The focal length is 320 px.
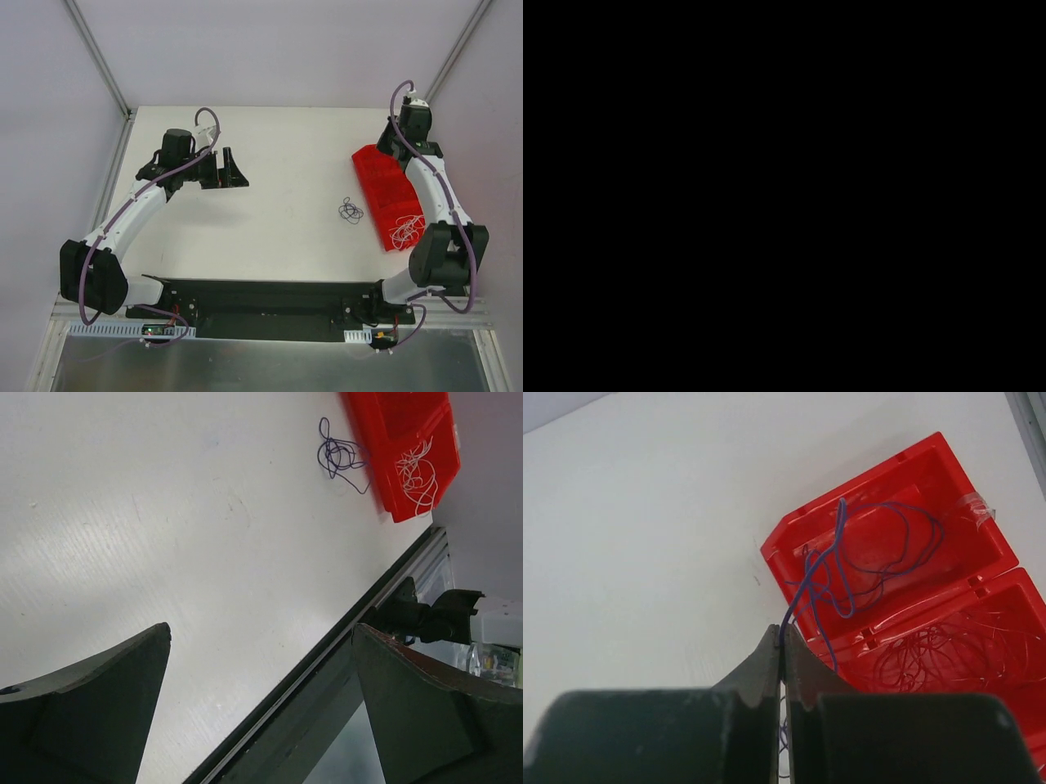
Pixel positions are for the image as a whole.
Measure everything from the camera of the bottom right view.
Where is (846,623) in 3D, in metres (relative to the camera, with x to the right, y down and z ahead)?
(0.063, 0.031, 0.327)

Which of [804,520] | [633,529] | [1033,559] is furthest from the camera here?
[633,529]

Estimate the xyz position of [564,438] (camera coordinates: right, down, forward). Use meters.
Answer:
(-0.286, -0.200, 0.410)

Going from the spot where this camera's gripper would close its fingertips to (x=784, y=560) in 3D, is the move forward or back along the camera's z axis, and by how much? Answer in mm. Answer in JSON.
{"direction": "forward", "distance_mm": 154}

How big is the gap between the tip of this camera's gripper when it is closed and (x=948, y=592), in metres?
0.155

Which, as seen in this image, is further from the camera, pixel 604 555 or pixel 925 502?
pixel 604 555

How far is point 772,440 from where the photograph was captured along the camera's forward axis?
1.162ft

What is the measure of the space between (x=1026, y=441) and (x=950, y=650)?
0.216 meters

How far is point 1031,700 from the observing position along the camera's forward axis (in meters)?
0.252

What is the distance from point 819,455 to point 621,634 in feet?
1.015

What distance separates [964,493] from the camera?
24.1cm

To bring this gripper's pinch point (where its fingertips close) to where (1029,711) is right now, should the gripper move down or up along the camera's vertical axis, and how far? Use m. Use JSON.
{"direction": "down", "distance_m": 0.074}

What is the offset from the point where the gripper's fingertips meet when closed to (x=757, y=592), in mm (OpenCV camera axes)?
(-30, -18, 202)

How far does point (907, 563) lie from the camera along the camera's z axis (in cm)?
31.7

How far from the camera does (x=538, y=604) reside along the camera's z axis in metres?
0.410

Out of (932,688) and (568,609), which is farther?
(568,609)

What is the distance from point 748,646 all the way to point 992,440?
324mm

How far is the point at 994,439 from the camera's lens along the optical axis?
0.310 metres

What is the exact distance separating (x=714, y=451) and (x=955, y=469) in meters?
0.256

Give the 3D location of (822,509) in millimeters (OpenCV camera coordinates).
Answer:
(31, -70, 269)

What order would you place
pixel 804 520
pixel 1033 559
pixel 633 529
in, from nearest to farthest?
pixel 804 520
pixel 1033 559
pixel 633 529

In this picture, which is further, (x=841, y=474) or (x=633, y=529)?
(x=633, y=529)

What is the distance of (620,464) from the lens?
1.286 ft

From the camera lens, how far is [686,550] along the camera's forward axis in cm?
37.0

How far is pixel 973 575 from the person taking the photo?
0.782 ft

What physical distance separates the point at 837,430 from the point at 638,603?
0.300m

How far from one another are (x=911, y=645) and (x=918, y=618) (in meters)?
0.079
